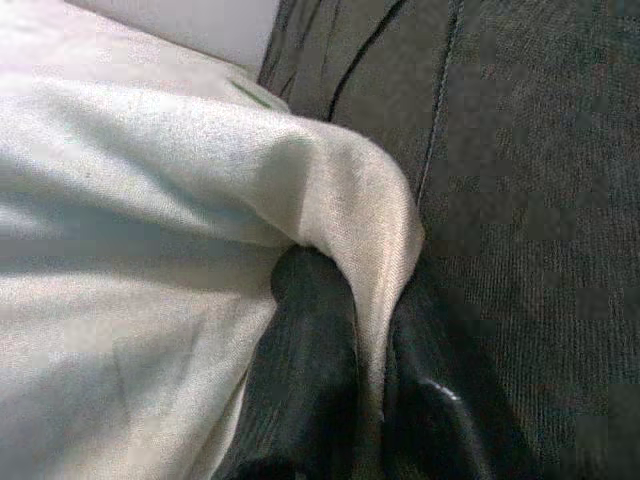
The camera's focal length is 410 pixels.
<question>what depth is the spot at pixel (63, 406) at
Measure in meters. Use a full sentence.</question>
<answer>The spot at pixel (63, 406) is at a depth of 0.072 m.</answer>
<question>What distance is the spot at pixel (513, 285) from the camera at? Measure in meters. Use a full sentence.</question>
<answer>The spot at pixel (513, 285) appears at a camera distance of 0.095 m.</answer>
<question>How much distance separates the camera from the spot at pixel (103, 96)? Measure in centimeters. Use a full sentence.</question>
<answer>From the lens, the spot at pixel (103, 96) is about 7.7 cm away.</answer>
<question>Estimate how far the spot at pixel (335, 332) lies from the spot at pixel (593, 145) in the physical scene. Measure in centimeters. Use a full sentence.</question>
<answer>distance from the spot at pixel (593, 145) to the spot at pixel (335, 332) is roughly 7.4 cm</answer>
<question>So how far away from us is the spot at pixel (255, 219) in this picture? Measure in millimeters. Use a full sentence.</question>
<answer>From where the picture was taken, the spot at pixel (255, 219) is about 84 mm away.</answer>
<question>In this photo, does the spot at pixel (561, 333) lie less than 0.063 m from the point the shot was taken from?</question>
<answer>No.</answer>
